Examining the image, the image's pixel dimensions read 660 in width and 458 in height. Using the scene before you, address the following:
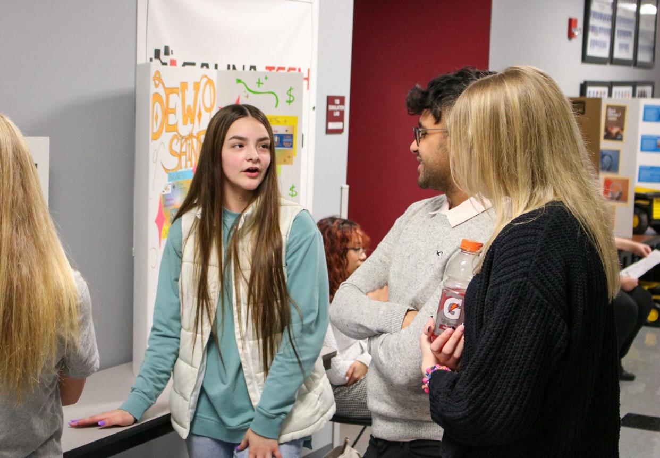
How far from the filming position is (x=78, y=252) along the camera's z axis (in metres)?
2.69

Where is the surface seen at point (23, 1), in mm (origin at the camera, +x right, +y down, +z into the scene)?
(-1024, -761, 2424)

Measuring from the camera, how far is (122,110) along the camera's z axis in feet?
9.02

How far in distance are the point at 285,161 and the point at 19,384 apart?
175cm

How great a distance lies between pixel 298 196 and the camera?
3.13 m

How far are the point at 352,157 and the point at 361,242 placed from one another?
3.10 m

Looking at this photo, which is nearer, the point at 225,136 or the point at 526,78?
the point at 526,78

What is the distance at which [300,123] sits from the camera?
3.02 metres

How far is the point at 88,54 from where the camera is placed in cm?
263

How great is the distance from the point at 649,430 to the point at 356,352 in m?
2.04

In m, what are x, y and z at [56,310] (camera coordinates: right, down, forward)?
(-0.54, 0.16, 1.43)

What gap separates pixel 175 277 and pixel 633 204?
5128 millimetres

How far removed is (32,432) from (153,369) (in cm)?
59

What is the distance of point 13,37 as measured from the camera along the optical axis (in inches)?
94.7

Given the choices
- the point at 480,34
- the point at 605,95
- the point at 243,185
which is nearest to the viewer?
the point at 243,185

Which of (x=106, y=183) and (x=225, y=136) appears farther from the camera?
(x=106, y=183)

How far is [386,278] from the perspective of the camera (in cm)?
209

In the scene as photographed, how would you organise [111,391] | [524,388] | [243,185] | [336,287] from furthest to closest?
[336,287]
[111,391]
[243,185]
[524,388]

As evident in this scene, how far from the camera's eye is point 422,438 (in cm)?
186

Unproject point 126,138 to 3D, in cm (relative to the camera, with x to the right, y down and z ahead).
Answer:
(-78, -35, 278)

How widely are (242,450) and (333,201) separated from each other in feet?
6.76

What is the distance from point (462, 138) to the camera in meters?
1.29

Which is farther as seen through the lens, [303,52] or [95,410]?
[303,52]
